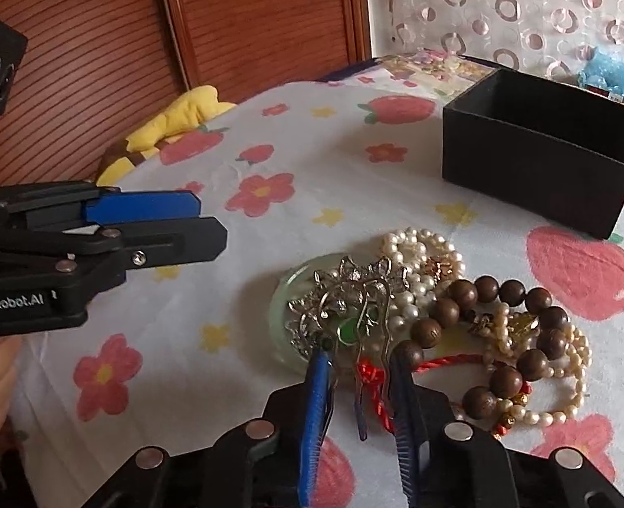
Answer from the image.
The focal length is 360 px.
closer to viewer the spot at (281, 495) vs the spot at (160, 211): spot at (281, 495)
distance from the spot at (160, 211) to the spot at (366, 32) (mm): 2386
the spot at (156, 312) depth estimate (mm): 205
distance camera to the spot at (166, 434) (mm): 148
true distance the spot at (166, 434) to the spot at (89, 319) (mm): 112
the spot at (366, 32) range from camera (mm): 2046
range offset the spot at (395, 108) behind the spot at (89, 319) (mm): 136
